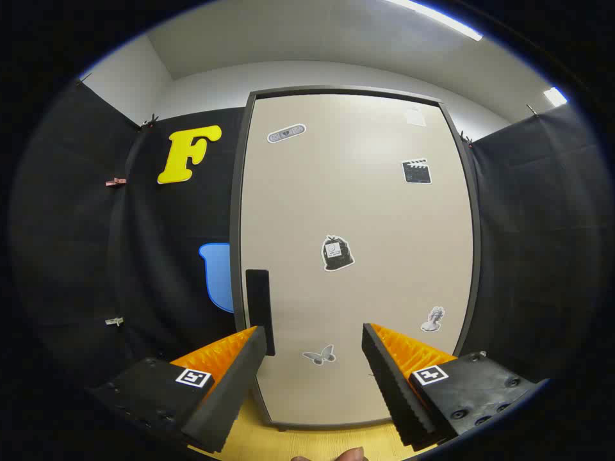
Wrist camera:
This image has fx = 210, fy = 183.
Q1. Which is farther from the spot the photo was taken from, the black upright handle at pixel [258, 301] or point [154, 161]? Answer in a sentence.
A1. Comparing how far the black upright handle at pixel [258, 301] and point [154, 161] are from the camera, the farther is point [154, 161].

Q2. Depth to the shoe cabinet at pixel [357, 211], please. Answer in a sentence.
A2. By my estimate, the shoe cabinet at pixel [357, 211] is 25.2 cm from the camera.

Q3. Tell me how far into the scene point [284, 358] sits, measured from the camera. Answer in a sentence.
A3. From the viewpoint of this photo, point [284, 358] is 24.4 cm away.

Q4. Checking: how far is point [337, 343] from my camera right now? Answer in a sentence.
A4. Relative to the camera, point [337, 343] sits at a depth of 23.9 cm.

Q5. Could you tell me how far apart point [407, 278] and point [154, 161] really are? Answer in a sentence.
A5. Point [154, 161] lies at a distance from point [407, 278] of about 98.4 cm.

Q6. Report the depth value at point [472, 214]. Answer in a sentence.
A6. Looking through the camera, point [472, 214] is about 23.0 cm away.

